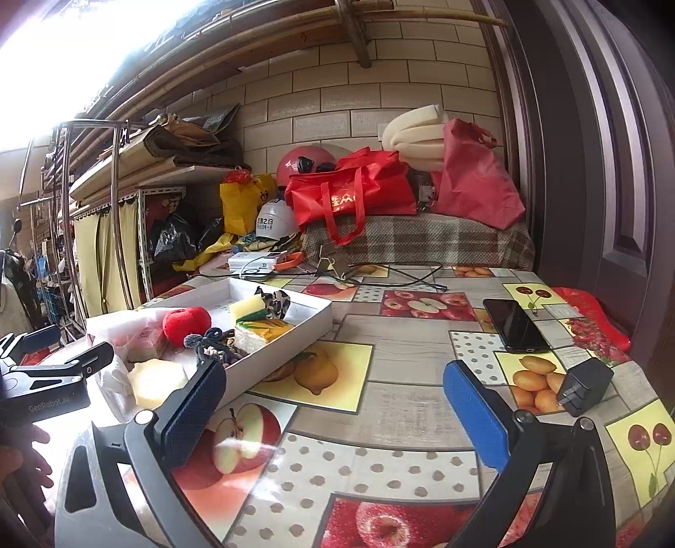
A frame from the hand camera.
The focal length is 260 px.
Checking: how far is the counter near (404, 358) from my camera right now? 0.290 meters
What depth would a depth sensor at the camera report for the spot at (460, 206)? 0.665 meters
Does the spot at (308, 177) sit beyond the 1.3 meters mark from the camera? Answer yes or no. no
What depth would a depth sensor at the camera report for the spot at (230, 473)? 0.146 meters
